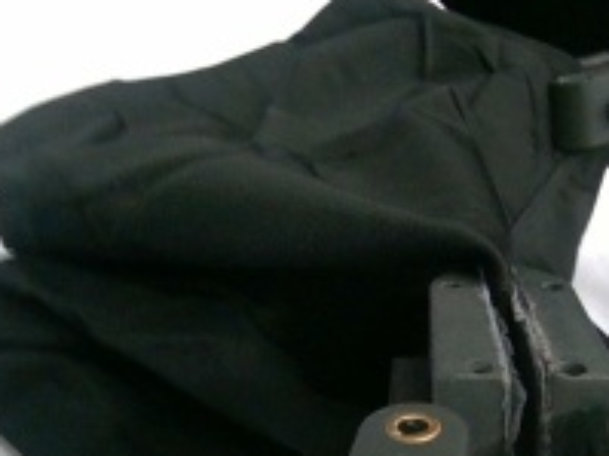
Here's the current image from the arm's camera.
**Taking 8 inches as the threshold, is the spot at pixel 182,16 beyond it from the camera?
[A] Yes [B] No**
[A]

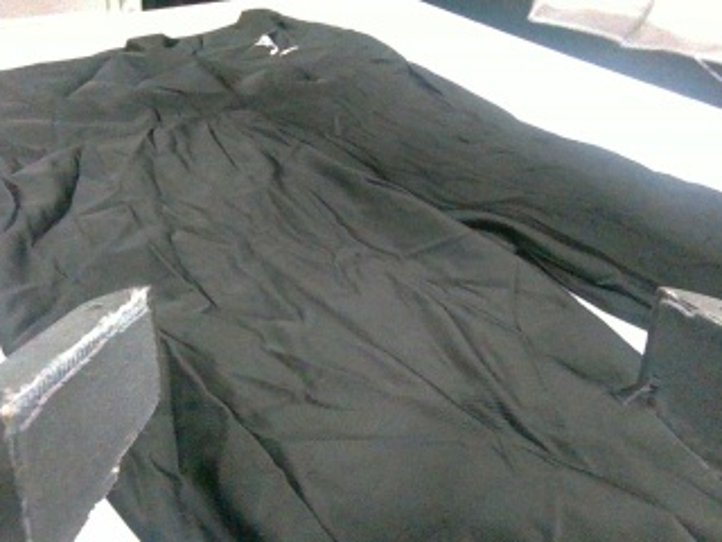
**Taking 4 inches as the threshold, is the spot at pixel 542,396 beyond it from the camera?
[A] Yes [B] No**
[A]

